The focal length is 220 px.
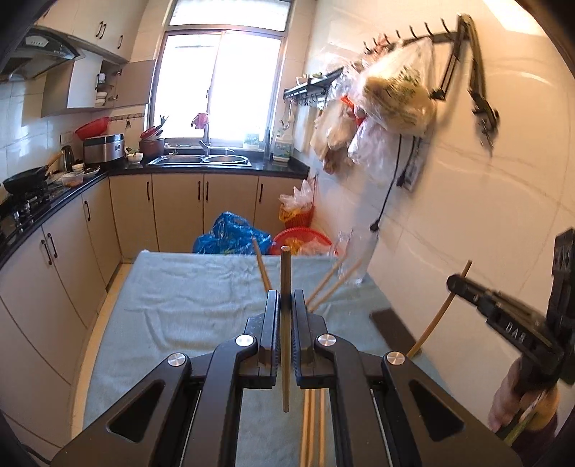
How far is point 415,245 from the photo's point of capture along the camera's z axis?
2.046 feet

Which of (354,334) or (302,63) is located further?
(302,63)

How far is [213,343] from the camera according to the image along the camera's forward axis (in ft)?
1.224

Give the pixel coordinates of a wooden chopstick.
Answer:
[285,392]

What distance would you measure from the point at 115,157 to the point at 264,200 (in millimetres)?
1150

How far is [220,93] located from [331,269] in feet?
5.972

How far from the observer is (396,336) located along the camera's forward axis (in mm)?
443

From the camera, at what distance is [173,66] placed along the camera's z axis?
1329mm

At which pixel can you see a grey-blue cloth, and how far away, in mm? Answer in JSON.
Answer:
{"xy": [180, 298], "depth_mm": 454}

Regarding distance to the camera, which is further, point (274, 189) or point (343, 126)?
point (274, 189)

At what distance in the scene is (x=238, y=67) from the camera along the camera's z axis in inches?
59.04

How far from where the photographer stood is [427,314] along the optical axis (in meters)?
0.551

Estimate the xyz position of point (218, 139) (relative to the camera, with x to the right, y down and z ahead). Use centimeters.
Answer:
(-60.5, -90.2, 178.2)

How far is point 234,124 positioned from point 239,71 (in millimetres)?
529

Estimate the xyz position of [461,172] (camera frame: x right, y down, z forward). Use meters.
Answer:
(0.479, -0.183, 0.440)

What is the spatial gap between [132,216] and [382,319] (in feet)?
5.320

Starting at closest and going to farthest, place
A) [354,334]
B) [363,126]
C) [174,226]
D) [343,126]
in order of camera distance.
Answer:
[354,334] → [363,126] → [343,126] → [174,226]

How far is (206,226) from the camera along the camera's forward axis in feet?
4.922

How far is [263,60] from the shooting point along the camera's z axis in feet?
4.970
